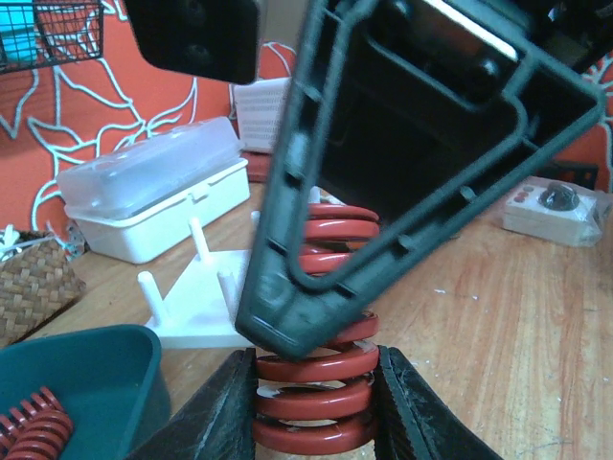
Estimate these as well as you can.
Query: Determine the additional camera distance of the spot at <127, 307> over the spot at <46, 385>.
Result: About 133 millimeters further away.
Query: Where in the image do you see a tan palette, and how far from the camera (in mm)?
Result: I don't see the tan palette anywhere in the frame.
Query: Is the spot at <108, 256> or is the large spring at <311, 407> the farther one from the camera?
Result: It's the spot at <108, 256>.
